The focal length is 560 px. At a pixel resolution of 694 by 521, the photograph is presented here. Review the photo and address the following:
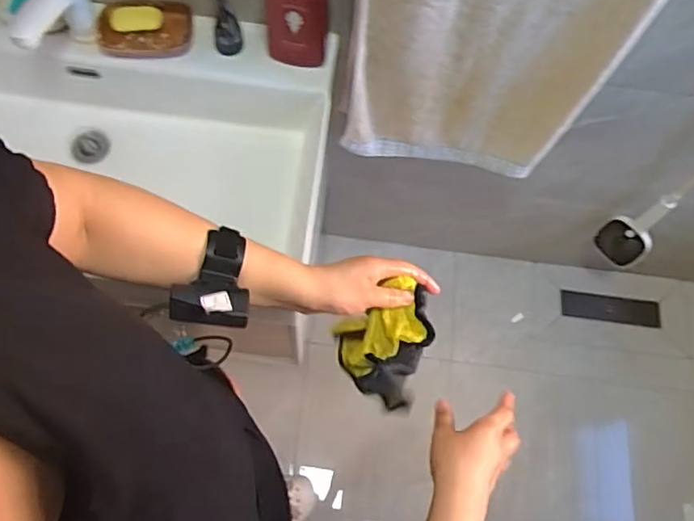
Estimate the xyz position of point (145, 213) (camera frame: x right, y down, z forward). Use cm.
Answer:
(-17.5, -4.1, 48.6)

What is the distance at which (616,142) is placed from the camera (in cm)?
113.3

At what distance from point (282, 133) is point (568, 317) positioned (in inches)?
43.18

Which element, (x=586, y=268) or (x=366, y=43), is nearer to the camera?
(x=366, y=43)

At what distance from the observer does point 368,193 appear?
57.34 inches

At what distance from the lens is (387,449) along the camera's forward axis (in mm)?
1580

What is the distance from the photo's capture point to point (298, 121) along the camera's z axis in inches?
37.94

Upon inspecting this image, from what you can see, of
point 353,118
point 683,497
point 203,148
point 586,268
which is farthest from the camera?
point 586,268

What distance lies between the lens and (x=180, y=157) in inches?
40.59

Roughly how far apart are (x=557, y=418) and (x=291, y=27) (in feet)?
4.278

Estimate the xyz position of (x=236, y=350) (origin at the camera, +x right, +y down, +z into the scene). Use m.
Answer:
(-0.247, 0.200, 1.244)

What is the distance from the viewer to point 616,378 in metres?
1.586

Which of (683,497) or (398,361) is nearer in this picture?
(398,361)

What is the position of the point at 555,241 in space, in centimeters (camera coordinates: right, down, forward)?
(58.5, -5.4, 158.2)

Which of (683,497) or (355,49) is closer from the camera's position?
(355,49)

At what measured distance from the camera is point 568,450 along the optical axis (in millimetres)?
1565

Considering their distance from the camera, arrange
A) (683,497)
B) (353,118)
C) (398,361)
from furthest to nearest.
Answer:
(683,497)
(353,118)
(398,361)

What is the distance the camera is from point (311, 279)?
0.552 metres

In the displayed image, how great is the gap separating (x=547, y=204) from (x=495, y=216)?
0.140 meters

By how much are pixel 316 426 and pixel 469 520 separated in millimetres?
1098

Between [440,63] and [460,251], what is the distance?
3.194ft

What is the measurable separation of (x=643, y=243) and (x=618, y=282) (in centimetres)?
35.9

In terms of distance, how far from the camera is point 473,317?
165.8 centimetres
